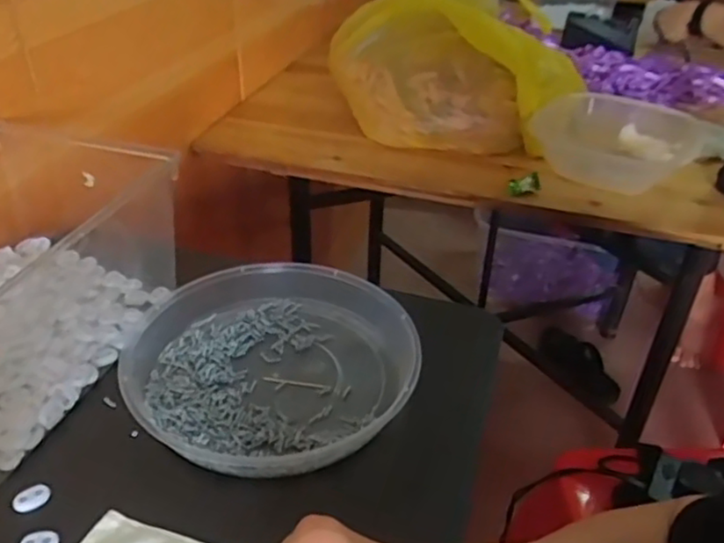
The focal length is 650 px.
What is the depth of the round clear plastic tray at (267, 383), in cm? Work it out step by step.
Edge pixels: (116, 369), (421, 369)
True size ≈ 25.7 cm
Apparent size = 421 − 116 = 305 px
Depth = focal length × true size ÷ apparent size = 650 × 25.7 ÷ 305 = 54.8 cm
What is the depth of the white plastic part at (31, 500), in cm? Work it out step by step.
Edge pixels: (12, 508), (50, 489)
True size ≈ 2.9 cm
Apparent size = √((50 − 12)² + (508 − 489)²) = 42 px
Depth = focal length × true size ÷ apparent size = 650 × 2.9 ÷ 42 = 44.9 cm
